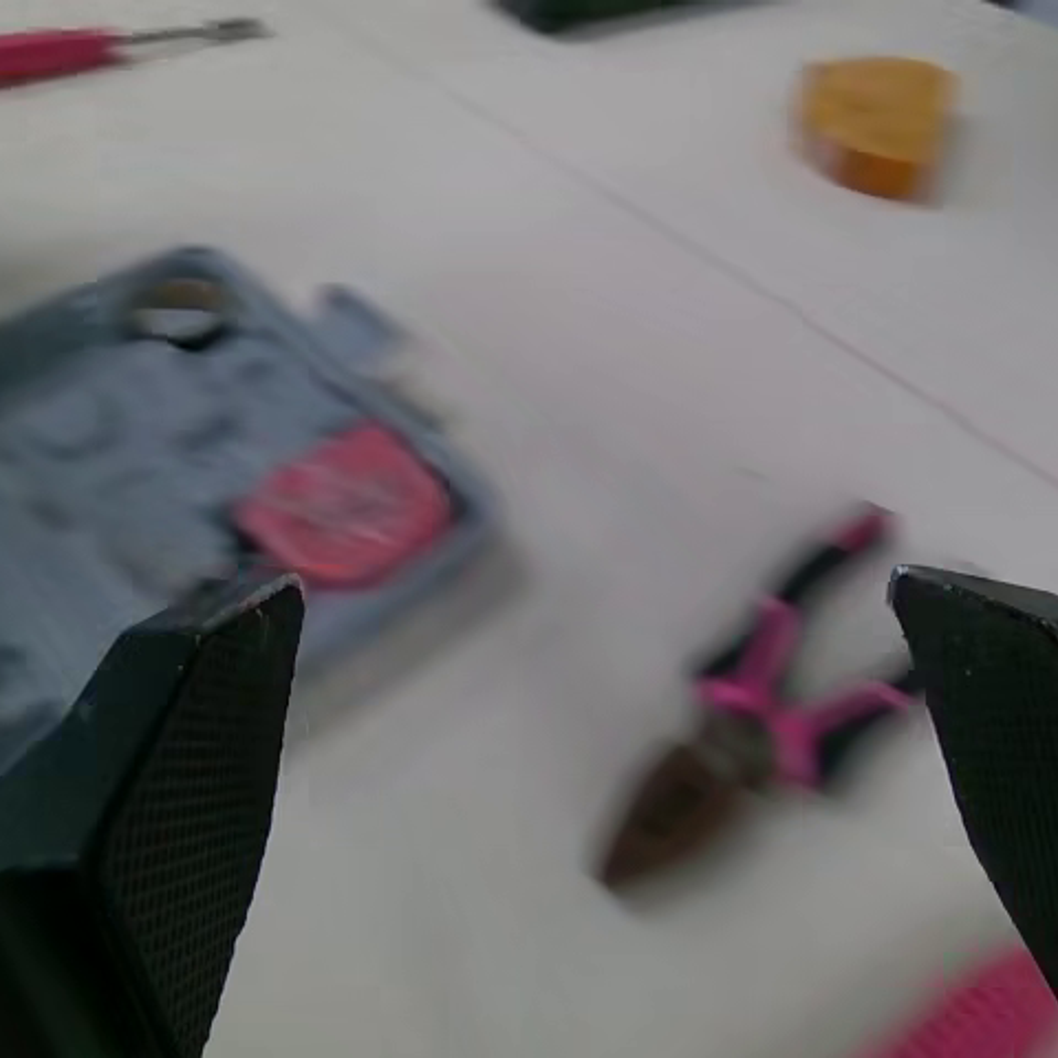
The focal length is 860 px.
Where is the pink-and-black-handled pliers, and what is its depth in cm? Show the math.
Pixel: (757, 739)
Edge pixels: (710, 661), (830, 781)
Span in the image = sqrt((830 - 710)^2 + (781 - 661)^2) = 170 px
True span ≈ 4.6 cm
Distance = focal length * true span / span in the image = 860 * 4.6 / 170 = 23.3 cm
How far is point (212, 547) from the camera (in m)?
0.275
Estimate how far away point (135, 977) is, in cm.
6.0
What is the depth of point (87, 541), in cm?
27.1
